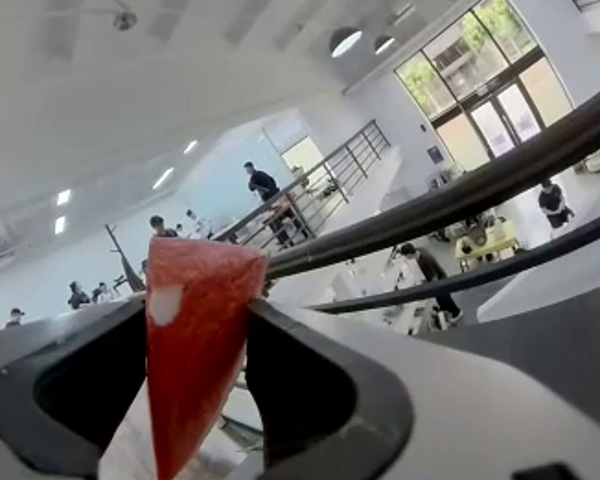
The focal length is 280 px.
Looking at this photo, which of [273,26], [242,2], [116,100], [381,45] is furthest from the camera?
[381,45]

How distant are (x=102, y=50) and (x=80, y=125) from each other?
0.99m

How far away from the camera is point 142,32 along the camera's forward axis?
2.28 meters

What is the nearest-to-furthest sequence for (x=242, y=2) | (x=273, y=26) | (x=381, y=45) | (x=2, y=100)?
1. (x=2, y=100)
2. (x=242, y=2)
3. (x=273, y=26)
4. (x=381, y=45)

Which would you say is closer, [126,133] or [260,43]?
[126,133]

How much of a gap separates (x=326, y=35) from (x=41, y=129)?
5.42m

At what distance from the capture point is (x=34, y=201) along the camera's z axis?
5.373 ft

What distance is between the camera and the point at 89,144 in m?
2.02

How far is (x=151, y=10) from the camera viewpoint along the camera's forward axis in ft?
6.59

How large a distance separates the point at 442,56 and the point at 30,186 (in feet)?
25.05

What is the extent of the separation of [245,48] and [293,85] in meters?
1.15

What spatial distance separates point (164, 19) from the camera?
2.35 metres

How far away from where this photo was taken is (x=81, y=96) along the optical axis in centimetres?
194.8

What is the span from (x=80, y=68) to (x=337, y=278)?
418.0cm

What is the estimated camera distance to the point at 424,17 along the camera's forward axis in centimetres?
454.4

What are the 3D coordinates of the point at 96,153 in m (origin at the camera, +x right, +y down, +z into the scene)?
(-1.907, -0.771, 2.080)

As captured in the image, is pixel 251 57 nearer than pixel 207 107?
No

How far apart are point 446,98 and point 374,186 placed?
2.91 metres

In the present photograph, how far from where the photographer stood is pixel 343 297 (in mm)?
4085

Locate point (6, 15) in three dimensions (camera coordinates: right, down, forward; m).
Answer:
(-2.129, -1.658, 0.856)

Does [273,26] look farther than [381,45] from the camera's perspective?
No

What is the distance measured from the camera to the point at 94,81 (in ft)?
6.72

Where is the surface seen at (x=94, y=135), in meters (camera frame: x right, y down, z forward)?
(-1.955, -0.970, 2.064)
